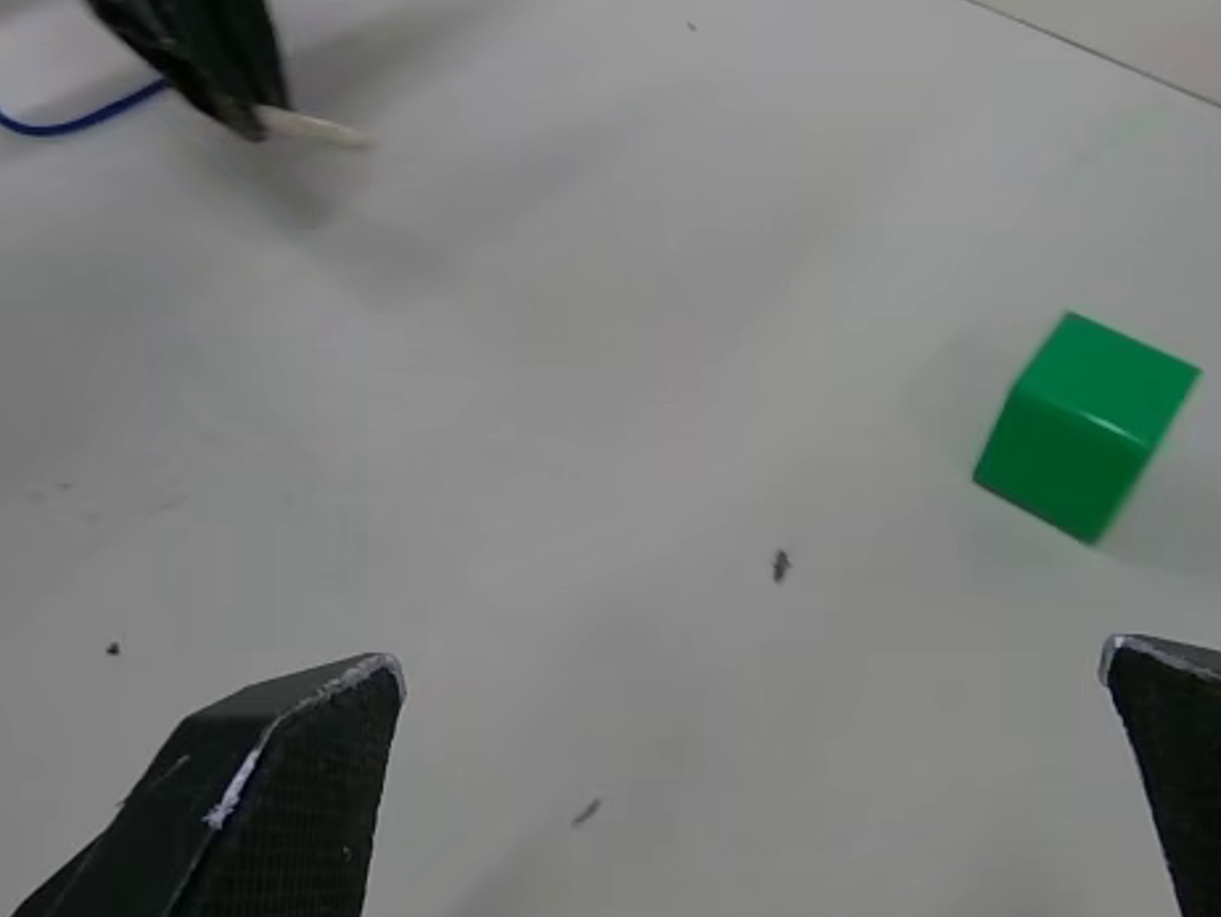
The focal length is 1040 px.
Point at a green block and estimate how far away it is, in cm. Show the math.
Pixel: (1082, 421)
Edge pixels: (1031, 514), (1129, 339)
Span in pixels = sqrt((1129 - 1031)^2 + (514 - 339)^2) = 201 px
Actual span ≈ 4.0 cm
Distance from the camera = focal length * actual span / span in pixels = 1040 * 4.0 / 201 = 20.7 cm
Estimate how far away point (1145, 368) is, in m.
0.206
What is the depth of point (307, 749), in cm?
7.9
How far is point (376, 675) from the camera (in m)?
0.099
